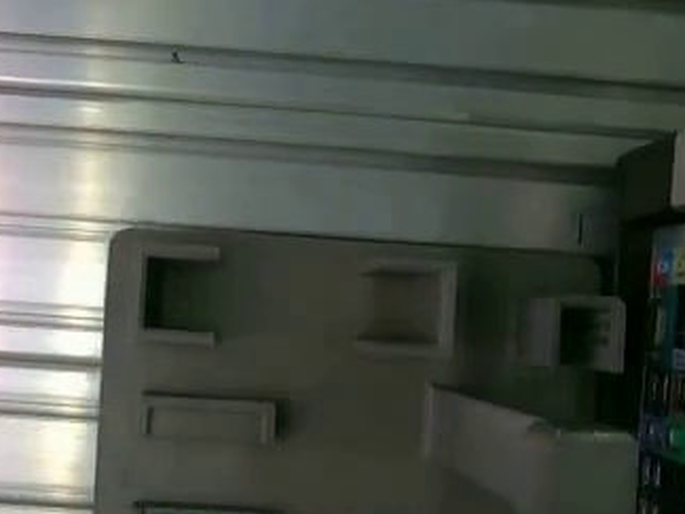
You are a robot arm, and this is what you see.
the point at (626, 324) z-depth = 0.379 meters
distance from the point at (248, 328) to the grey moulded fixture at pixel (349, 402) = 0.054 meters
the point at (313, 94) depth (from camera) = 0.373 meters
